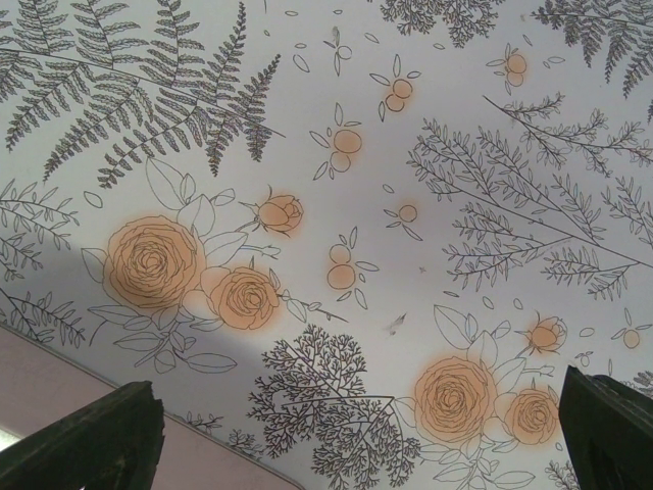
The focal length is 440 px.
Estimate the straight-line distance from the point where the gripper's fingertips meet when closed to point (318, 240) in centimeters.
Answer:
10.9

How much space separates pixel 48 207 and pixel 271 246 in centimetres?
9.1

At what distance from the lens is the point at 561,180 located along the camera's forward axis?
209 millimetres

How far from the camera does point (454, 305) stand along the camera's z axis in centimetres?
20.0

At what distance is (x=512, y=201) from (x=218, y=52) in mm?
152

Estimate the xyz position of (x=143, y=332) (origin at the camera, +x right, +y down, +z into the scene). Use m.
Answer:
(-0.076, 0.036, 0.188)

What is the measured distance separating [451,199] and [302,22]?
0.106 metres

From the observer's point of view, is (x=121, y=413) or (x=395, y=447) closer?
(x=121, y=413)

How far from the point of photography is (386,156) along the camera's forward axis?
20.1 centimetres

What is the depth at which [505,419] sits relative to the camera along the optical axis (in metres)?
0.199

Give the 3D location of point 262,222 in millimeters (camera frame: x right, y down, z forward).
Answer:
(-27, -10, 195)

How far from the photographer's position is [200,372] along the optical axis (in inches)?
7.44

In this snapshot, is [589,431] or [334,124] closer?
[589,431]

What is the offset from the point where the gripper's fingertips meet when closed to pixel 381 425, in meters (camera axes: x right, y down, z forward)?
(0.015, 0.046, 0.100)

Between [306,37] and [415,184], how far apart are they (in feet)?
0.274

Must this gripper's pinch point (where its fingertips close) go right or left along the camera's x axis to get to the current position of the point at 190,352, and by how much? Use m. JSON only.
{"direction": "left", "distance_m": 0.067}

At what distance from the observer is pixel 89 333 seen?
0.610 ft

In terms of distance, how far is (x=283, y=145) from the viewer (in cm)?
19.8

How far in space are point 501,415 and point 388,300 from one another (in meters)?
0.078

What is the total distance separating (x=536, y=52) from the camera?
211mm

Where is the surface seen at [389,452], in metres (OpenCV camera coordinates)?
(0.028, 0.093, 0.194)

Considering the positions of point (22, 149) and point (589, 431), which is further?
point (22, 149)

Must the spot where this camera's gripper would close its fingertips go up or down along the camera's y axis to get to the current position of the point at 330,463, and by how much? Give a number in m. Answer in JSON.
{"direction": "down", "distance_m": 0.061}

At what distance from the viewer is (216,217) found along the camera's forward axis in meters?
0.193

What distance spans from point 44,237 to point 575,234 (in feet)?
0.785
